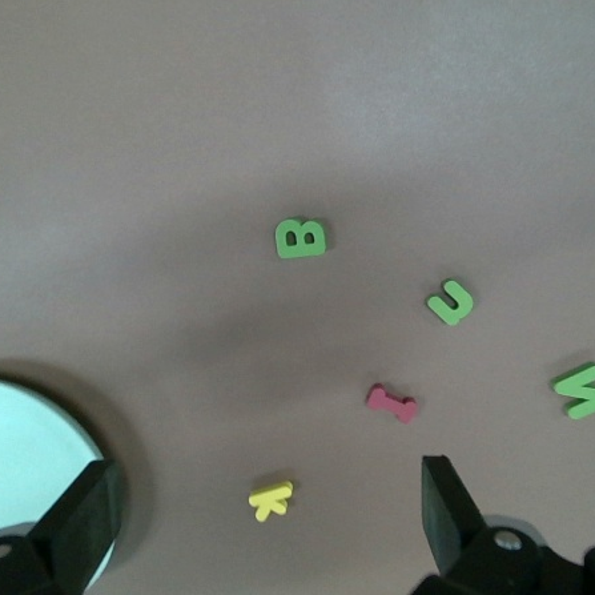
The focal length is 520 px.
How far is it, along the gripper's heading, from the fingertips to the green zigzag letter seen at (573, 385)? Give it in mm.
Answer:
165
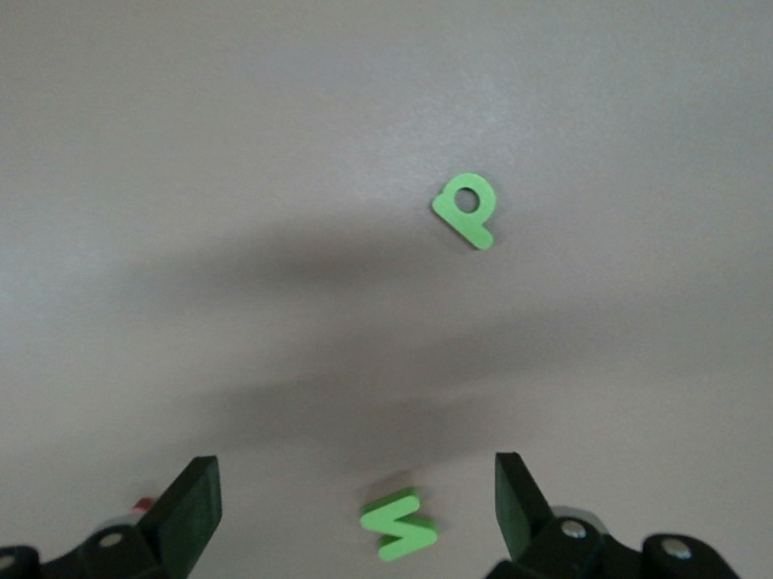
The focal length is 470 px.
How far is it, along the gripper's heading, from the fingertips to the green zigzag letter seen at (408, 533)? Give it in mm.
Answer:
62
